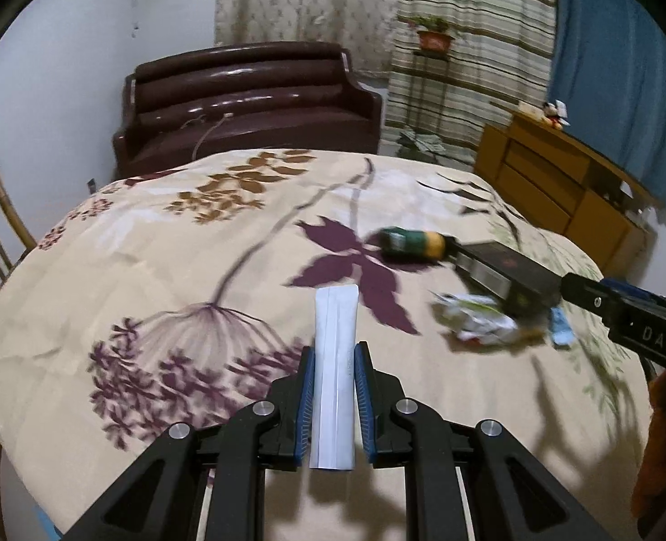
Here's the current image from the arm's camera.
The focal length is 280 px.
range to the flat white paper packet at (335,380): 103 mm
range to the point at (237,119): 1709 mm
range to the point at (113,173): 1470 mm
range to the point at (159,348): 149 mm
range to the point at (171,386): 132 mm
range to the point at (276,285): 197 mm
